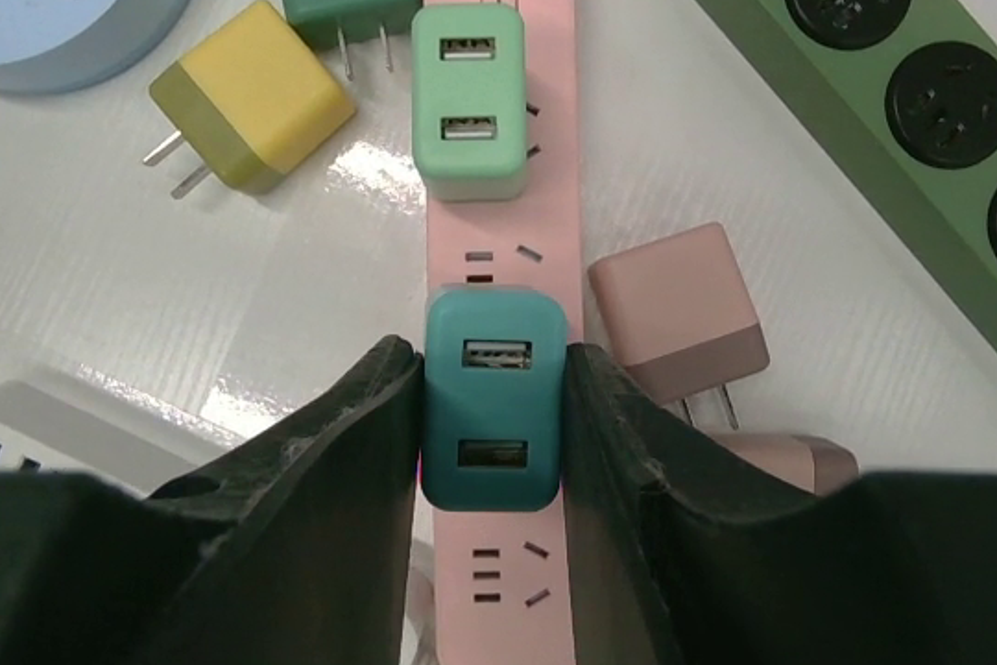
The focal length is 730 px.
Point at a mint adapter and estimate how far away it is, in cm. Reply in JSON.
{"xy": [471, 102], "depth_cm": 16.0}
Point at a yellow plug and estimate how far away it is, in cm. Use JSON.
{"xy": [253, 102], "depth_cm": 20.8}
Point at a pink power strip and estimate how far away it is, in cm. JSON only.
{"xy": [495, 229], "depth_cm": 20.5}
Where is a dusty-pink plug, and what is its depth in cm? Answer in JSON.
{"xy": [678, 309], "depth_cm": 20.7}
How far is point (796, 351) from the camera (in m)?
0.232
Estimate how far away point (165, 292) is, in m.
0.233
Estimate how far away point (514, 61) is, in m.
0.161
